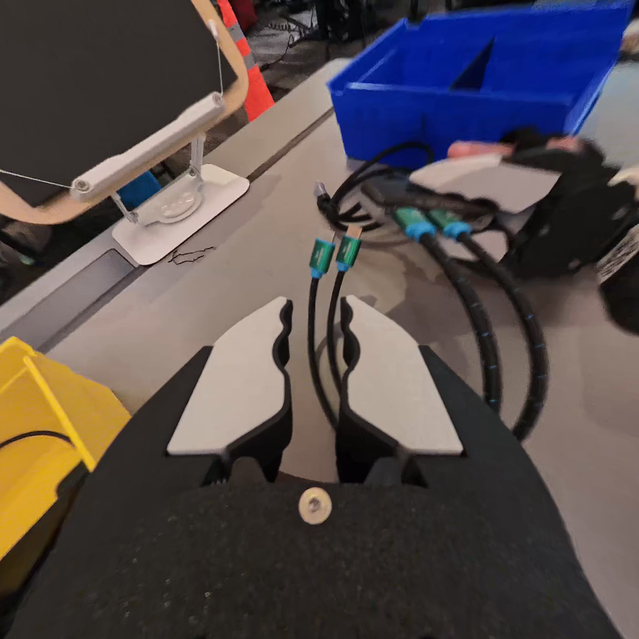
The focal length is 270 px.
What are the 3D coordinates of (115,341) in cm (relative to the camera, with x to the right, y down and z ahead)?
(-26.3, 2.9, 34.6)

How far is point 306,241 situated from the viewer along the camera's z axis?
0.37 metres

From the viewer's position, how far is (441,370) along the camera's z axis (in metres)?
0.08

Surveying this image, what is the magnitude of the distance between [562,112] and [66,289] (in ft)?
2.18

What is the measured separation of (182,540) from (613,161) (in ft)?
1.70

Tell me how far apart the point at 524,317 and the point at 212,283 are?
34.0cm

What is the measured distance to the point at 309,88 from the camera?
0.62 meters

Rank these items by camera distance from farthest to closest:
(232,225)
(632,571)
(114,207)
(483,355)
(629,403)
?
(114,207), (232,225), (629,403), (632,571), (483,355)

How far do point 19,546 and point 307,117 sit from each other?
2.269ft

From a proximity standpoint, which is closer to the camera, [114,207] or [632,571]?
[632,571]

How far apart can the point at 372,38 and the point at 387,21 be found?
0.667ft

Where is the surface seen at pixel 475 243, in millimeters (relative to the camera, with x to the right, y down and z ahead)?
(90, -44, 155)

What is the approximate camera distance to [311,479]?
0.728 feet

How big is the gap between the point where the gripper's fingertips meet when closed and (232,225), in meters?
0.34

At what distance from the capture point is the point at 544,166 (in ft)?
0.57

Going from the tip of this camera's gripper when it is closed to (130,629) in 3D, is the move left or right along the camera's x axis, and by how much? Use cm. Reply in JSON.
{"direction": "left", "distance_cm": 2.5}

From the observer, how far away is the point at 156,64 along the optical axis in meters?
0.31

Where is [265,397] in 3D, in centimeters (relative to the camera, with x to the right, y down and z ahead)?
(-1.5, 2.2, 7.5)

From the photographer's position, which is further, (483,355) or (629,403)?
(629,403)

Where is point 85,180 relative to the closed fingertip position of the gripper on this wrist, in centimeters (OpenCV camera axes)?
(-24.8, -13.8, 14.2)

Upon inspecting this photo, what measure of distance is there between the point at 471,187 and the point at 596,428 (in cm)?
20.0

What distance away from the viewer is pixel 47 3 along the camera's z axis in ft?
0.86

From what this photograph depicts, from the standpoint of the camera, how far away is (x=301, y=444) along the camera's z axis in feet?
0.78

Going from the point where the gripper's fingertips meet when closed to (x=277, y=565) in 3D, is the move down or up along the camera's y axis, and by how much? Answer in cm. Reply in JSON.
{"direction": "down", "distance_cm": 4.8}

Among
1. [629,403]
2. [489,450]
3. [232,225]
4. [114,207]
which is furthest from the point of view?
[114,207]

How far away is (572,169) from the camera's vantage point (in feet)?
0.56

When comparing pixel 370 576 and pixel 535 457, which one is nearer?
pixel 370 576
